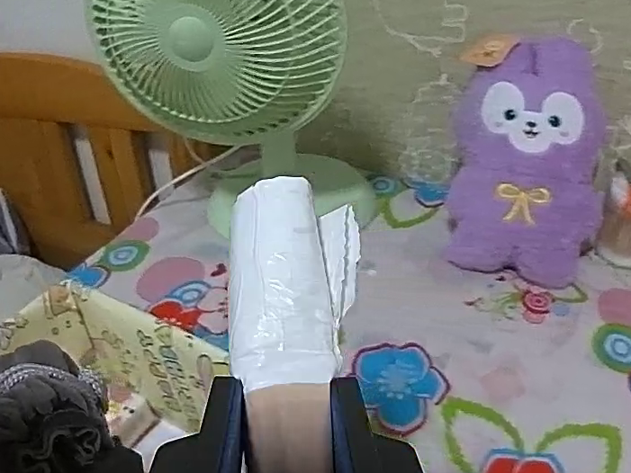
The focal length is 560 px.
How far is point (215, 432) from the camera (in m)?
0.10
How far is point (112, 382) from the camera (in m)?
0.35
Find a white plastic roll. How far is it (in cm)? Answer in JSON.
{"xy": [288, 311], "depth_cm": 13.0}
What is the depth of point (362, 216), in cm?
53.8
